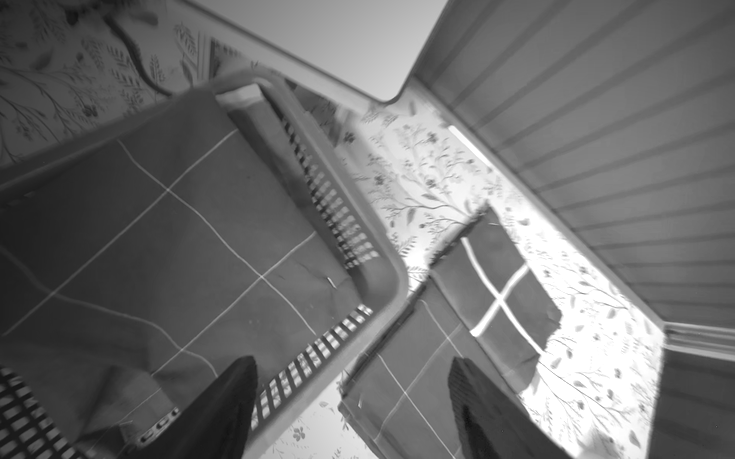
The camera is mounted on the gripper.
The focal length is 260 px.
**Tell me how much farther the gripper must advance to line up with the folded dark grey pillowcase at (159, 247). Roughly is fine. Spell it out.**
Five inches.

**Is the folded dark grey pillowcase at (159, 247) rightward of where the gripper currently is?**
No.

